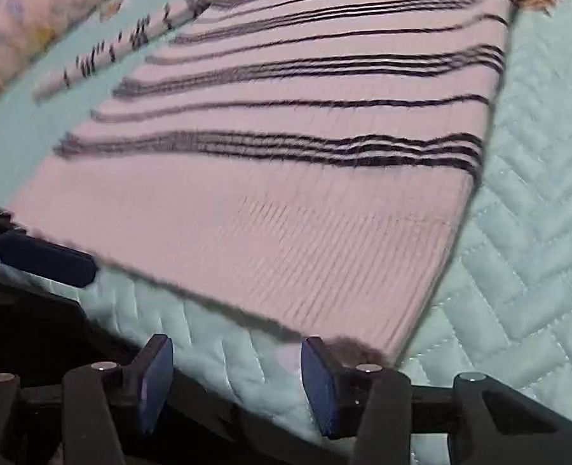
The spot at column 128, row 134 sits 38.9 cm from the camera.
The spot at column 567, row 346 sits 14.4 cm from the camera.
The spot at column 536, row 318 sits 15.7 cm from the camera.
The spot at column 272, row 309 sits 20.2 cm from the camera.
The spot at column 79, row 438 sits 6.5 cm from the camera.
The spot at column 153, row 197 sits 30.4 cm from the camera.
